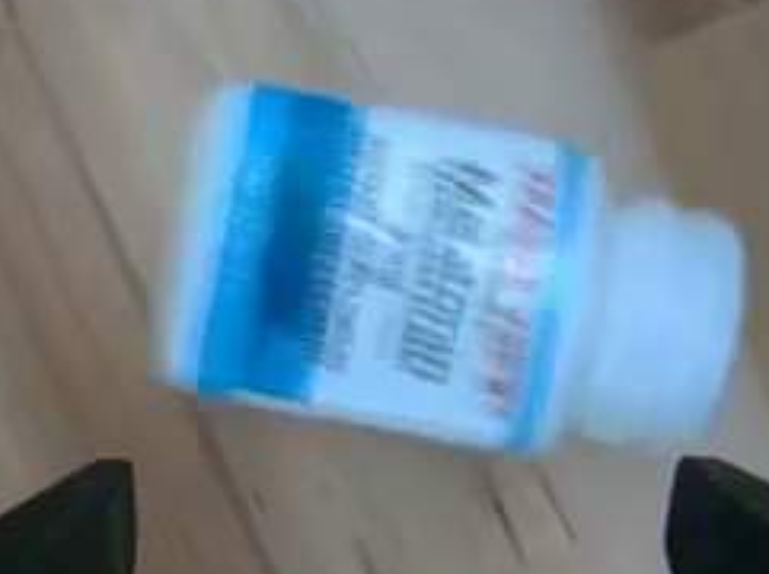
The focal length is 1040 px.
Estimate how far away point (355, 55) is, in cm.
19.3
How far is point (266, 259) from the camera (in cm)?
14.9
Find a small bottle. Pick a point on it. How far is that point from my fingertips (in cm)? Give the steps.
Where the fingertips would meet: at (419, 510), depth ≈ 10.9 cm
Small bottle: at (416, 291), depth ≈ 15.3 cm
Ahead = object depth - fingertip depth = 15.3 - 10.9 = 4.4 cm
Right of the fingertips ≈ 0.4 cm
Down from the fingertips ≈ -2.5 cm
Distance = sqrt(ahead^2 + right^2 + down^2) = sqrt(4.4^2 + 0.4^2 + (-2.5)^2) = 5.1 cm
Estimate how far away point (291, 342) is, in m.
0.151
